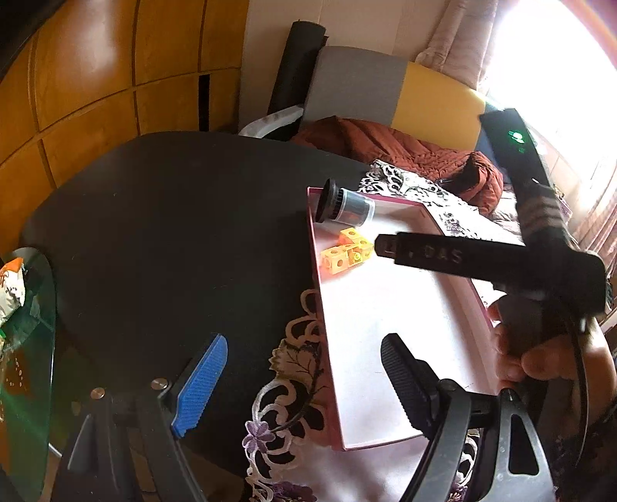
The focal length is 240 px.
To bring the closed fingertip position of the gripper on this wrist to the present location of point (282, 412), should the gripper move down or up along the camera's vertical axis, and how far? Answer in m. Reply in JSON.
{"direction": "down", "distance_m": 0.073}

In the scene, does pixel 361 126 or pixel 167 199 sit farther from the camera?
pixel 361 126

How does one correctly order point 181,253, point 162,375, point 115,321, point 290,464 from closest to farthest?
point 290,464 → point 162,375 → point 115,321 → point 181,253

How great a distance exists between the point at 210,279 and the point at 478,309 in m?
0.298

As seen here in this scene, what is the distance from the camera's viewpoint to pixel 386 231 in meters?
0.312

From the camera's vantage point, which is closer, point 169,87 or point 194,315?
point 194,315

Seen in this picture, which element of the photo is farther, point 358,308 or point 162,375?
point 358,308

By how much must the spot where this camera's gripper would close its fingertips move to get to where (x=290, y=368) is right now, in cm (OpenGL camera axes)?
(-1.0, -4.5, -5.1)

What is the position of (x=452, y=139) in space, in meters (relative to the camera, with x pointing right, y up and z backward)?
(0.621, 0.540, -0.731)

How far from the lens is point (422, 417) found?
6.3cm

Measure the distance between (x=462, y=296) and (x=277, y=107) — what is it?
3.671 feet

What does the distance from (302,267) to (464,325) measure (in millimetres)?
203

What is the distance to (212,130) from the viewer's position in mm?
1012

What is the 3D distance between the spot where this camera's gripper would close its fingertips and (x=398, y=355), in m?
0.056

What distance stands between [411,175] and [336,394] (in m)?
0.445

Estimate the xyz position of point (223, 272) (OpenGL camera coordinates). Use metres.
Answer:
(-0.082, -0.003, -0.237)

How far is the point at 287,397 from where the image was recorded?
0.540ft

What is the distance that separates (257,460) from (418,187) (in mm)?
500

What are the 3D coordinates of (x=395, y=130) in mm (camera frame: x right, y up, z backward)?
(356, 539, -753)

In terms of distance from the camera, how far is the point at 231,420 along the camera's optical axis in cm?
14.7

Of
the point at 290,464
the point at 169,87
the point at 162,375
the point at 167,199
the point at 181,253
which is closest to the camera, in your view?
the point at 290,464

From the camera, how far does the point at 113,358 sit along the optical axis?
155mm

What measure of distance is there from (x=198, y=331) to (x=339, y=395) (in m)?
0.132

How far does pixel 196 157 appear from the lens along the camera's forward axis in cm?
40.9

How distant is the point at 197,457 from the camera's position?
12.1 centimetres

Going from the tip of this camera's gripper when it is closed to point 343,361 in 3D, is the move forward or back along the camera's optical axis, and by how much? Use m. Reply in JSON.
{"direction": "forward", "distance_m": 0.058}

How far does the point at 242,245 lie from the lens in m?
0.266
